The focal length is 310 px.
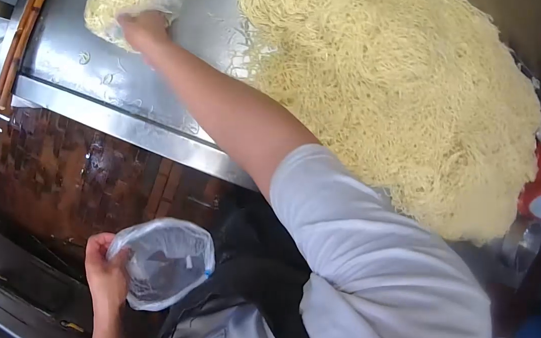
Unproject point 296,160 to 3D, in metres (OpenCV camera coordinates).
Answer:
(0.027, -0.009, 0.327)

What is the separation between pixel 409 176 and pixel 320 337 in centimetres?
51.3

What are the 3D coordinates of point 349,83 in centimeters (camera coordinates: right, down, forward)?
(14.8, -14.9, 53.8)

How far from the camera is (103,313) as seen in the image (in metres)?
0.380

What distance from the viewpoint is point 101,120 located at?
565 millimetres

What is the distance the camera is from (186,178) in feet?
4.670

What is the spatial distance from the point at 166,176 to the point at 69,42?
3.135ft

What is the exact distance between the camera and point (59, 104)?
1.787ft

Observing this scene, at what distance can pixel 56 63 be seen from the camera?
1.779 feet

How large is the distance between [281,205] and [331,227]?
7.7cm

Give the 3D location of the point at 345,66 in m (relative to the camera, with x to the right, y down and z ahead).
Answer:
(0.139, -0.175, 0.517)

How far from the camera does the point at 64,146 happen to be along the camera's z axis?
1.342 meters

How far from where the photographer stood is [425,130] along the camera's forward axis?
594mm

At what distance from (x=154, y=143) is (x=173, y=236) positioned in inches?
8.25

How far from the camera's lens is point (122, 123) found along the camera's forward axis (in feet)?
1.883

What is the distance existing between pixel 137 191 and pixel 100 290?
1.123m

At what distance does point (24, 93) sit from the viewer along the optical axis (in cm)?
51.7
